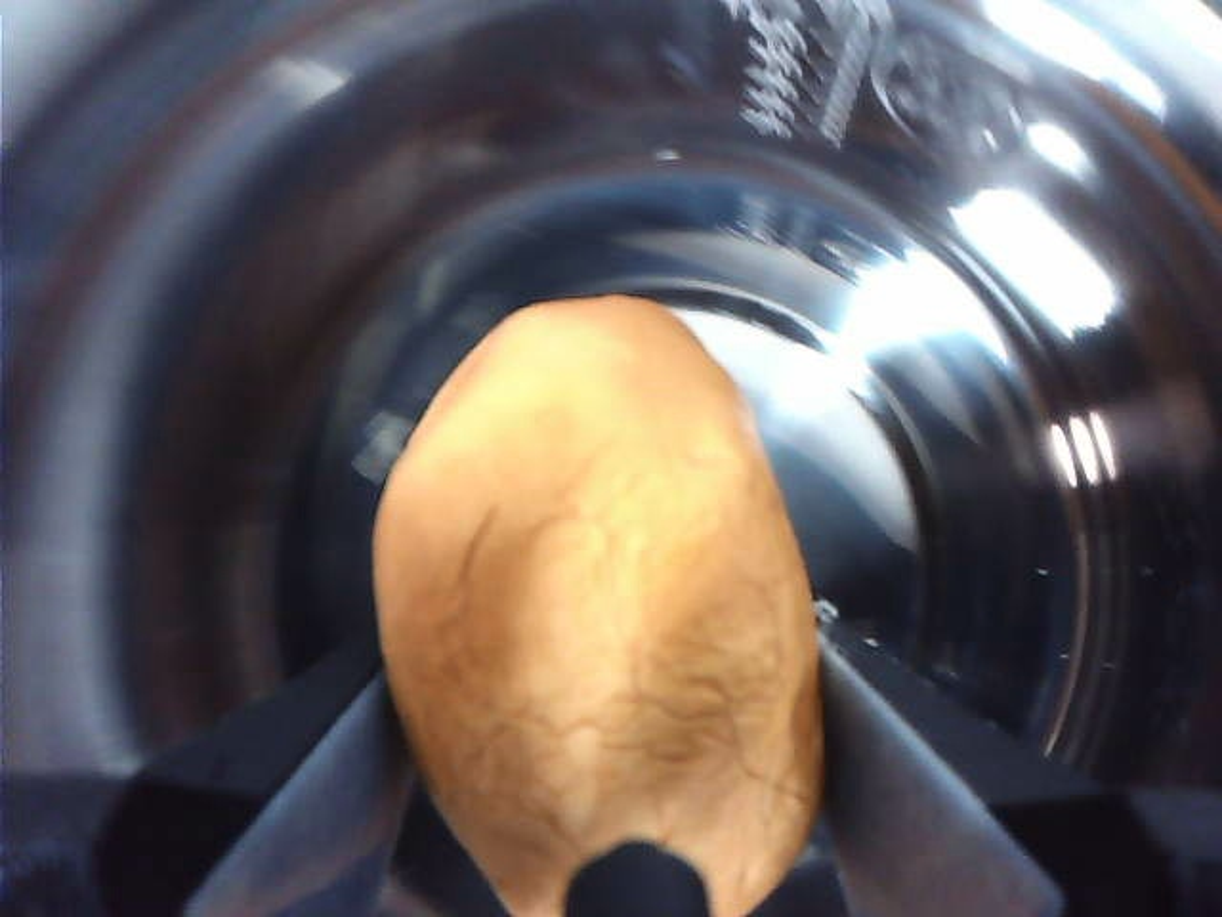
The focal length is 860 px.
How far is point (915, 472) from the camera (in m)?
0.209
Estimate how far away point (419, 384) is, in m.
0.193
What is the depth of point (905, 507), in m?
0.210
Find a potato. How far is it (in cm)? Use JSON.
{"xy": [596, 619], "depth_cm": 8.7}
